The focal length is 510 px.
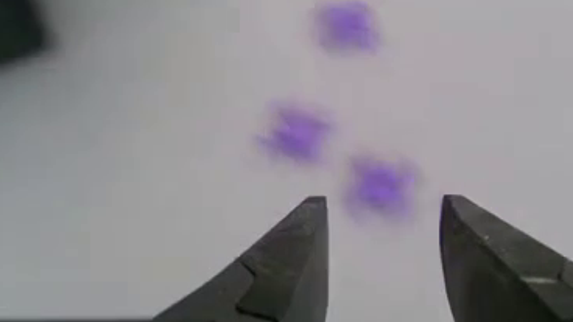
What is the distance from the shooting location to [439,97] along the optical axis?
0.739 feet

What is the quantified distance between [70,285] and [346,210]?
10.8 cm

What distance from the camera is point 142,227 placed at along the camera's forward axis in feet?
0.67

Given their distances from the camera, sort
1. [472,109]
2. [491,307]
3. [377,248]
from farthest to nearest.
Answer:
[472,109] > [377,248] > [491,307]

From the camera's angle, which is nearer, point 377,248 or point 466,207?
point 466,207

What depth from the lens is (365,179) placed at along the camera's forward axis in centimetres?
21.0

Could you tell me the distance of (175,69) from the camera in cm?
23.5

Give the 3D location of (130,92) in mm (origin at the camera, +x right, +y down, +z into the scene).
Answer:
(-68, -31, 231)

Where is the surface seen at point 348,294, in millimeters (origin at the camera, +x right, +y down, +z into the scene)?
(24, 50, 192)

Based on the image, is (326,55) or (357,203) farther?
(326,55)

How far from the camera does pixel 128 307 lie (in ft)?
0.64

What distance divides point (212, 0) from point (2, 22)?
0.297 feet

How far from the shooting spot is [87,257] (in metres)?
0.20

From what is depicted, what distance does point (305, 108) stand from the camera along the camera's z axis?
0.22 meters

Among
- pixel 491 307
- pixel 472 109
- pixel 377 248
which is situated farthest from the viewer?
pixel 472 109

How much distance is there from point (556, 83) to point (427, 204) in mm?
91

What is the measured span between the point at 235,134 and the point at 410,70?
8.6 centimetres

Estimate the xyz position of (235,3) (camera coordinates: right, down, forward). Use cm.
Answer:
(-2.4, -7.8, 24.9)

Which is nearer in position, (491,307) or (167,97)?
(491,307)

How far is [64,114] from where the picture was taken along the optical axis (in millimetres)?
227

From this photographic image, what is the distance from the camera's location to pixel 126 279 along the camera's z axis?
19.8 cm

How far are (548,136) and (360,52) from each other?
94mm
